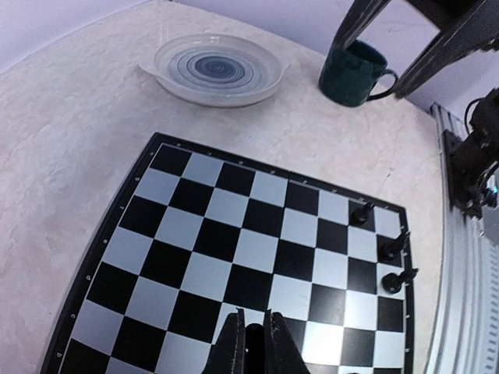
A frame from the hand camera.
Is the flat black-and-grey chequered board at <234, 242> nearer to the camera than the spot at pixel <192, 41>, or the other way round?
The flat black-and-grey chequered board at <234, 242>
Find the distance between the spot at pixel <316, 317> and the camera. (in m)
~0.189 m
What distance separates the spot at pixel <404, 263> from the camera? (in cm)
~23.2 cm
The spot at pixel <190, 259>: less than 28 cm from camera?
Yes
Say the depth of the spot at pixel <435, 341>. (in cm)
~20.3 cm
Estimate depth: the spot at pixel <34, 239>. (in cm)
~18.8 cm
